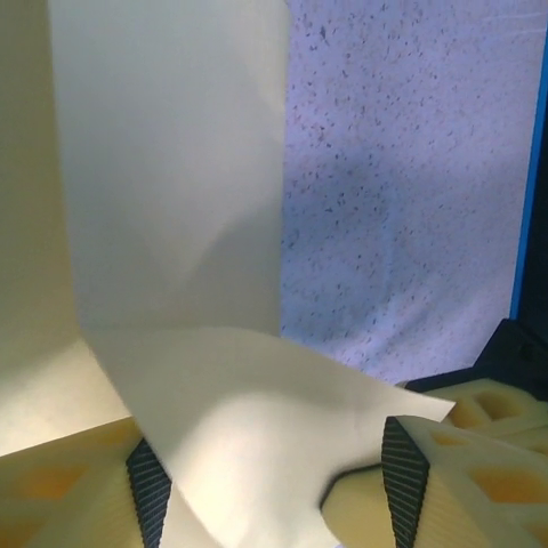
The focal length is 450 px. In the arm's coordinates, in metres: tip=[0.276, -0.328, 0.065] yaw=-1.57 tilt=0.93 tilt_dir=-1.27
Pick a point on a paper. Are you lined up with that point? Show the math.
Paper: pixel (249, 411)
Going straight down, the gripper lands at: (212, 405)
Error right in the picture ≈ 0.011 m
Error up in the picture ≈ -0.006 m
Picture right, in the arm's axes = (cos(yaw), sin(yaw)) = (cos(-1.57), sin(-1.57)) = (0.001, -1.000)
Picture up, in the arm's axes = (-sin(yaw), cos(yaw)) = (1.000, 0.001)
Move = error right × picture right + error up × picture up = 0.011 × (0.001, -1.000) + (-0.006) × (1.000, 0.001) = (-0.006, -0.011) m
Goal = tip + move = (0.276, -0.328) + (-0.006, -0.011) = (0.270, -0.339) m
Distance to move = √((-0.006)² + (-0.011)²) = 0.013 m
Lined up (within 0.02 m)? 0.013 < 0.02, so yes
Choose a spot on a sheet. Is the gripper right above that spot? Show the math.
Sheet: pixel (168, 207)
Going straight down, the gripper lands at: (212, 405)
Error right in the picture ≈ 0.015 m, ignoring height (the point only appears left of the landing spot because of the viewpoint)
Error up in the picture ≈ 0.044 m
Picture right, in the arm's axes = (cos(yaw), sin(yaw)) = (cos(-1.57), sin(-1.57)) = (0.001, -1.000)
Picture up, in the arm's axes = (-sin(yaw), cos(yaw)) = (1.000, 0.001)
Move = error right × picture right + error up × picture up = 0.015 × (0.001, -1.000) + 0.044 × (1.000, 0.001) = (0.044, -0.015) m
Goal = tip + move = (0.276, -0.328) + (0.044, -0.015) = (0.320, -0.343) m
Distance to move = √(0.044² + (-0.015)²) = 0.046 m
Lined up (within 0.02 m)? 0.046 ≥ 0.02, so no
